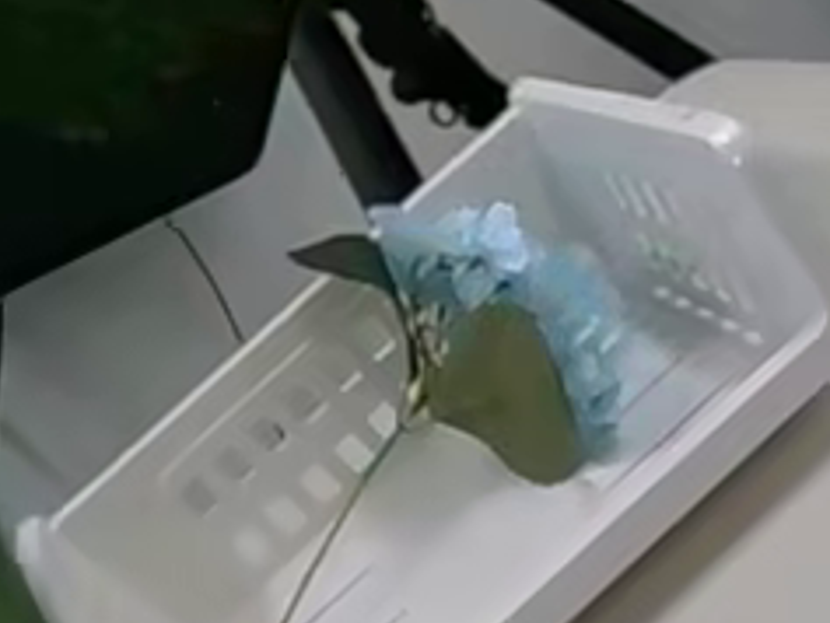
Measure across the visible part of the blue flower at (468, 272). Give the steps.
True size: about 15.5 cm
Endpoints: (380, 210), (623, 382)
Size in pixels = sqrt((623 - 380)^2 + (382 - 210)^2) = 298 px
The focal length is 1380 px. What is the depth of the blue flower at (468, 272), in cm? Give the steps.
Depth = focal length * true size / size in pixels = 1380 * 15.5 / 298 = 71.8 cm
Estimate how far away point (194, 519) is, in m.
0.734
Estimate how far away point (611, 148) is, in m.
0.649
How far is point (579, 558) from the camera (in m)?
0.534
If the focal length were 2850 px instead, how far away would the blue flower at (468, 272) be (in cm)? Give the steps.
Depth = focal length * true size / size in pixels = 2850 * 15.5 / 298 = 148.2 cm
